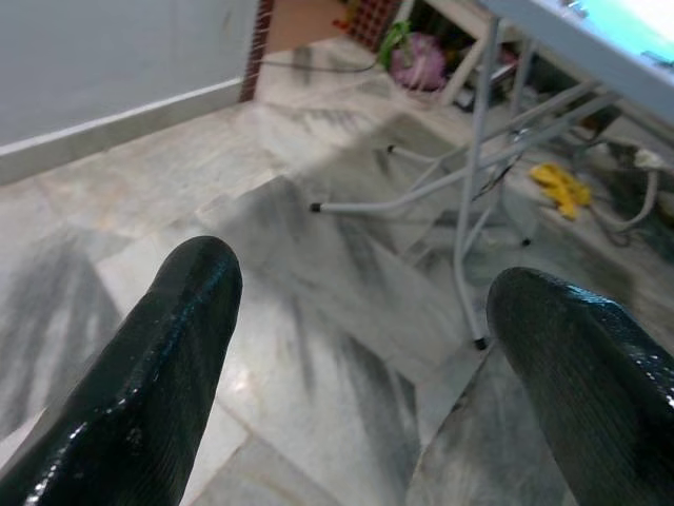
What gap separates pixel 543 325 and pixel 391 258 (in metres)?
1.132

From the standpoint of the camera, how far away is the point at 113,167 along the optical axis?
105.4cm

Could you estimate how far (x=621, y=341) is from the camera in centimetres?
6.7

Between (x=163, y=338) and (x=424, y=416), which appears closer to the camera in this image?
(x=163, y=338)

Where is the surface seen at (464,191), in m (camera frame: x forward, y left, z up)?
(0.989, -0.277, 0.149)

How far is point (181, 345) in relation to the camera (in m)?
0.067

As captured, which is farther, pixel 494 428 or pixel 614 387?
pixel 494 428

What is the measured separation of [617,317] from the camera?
0.073 meters

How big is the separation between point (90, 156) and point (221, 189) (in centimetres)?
32.3

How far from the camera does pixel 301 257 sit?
43.09 inches

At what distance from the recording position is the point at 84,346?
31.34 inches

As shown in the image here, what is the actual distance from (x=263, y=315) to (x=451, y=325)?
19.76 inches

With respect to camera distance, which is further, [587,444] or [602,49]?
[602,49]

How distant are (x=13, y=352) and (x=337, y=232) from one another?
75.9cm

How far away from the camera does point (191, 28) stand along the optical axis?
1067 mm

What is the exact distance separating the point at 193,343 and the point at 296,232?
108.0 centimetres

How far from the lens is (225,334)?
0.302 ft

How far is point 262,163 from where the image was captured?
1261 mm

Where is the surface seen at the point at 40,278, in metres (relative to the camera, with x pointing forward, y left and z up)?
(0.838, 0.603, -0.045)

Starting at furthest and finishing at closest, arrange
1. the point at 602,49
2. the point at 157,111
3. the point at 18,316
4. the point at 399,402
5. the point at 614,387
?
1. the point at 157,111
2. the point at 399,402
3. the point at 18,316
4. the point at 602,49
5. the point at 614,387

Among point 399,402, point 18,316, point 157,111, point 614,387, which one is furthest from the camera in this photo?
point 157,111

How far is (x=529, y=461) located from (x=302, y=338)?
0.586 metres

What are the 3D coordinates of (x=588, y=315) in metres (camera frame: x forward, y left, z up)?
(0.073, -0.042, -0.010)
